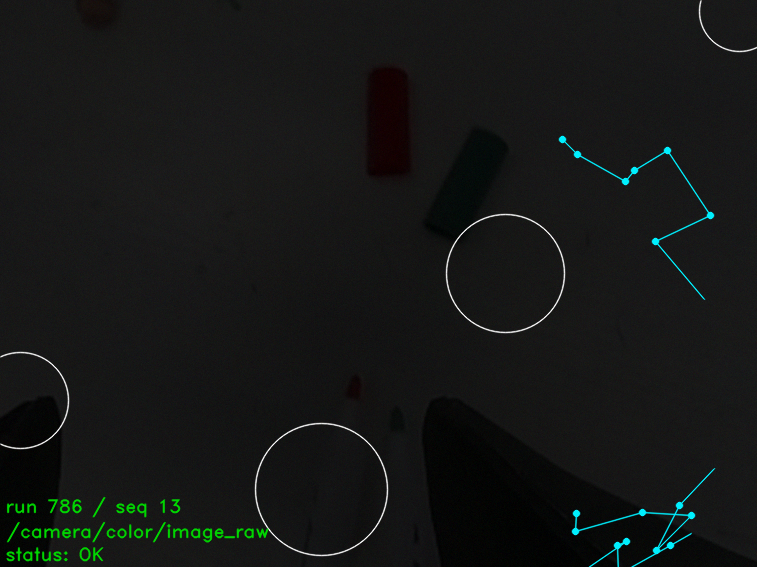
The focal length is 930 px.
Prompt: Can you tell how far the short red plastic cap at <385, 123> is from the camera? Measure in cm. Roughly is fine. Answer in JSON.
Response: {"answer_cm": 26}

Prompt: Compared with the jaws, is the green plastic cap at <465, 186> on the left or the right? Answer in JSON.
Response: {"answer": "right"}

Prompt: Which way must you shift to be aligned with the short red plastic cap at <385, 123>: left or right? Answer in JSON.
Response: {"answer": "right"}

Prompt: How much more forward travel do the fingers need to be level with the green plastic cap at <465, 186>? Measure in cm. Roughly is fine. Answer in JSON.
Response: {"answer_cm": 10}

